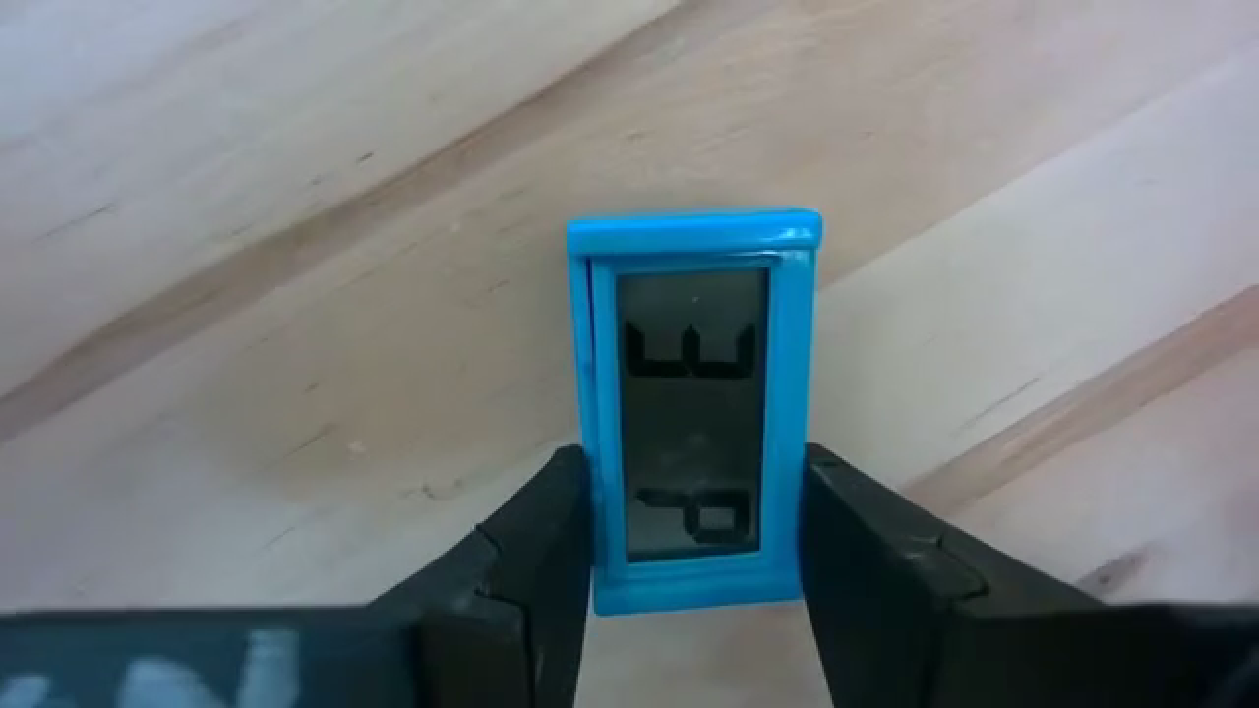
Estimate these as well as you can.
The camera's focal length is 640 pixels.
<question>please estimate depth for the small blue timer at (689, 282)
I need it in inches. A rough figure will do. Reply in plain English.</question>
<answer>From where the picture was taken, the small blue timer at (689, 282) is about 4 in away.</answer>
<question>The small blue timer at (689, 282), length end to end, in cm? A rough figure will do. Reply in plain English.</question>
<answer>The real-world length of the small blue timer at (689, 282) comes to approximately 6 cm.</answer>
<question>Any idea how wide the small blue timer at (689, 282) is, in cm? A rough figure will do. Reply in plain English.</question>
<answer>Measured across, the small blue timer at (689, 282) comes to 3 cm.</answer>
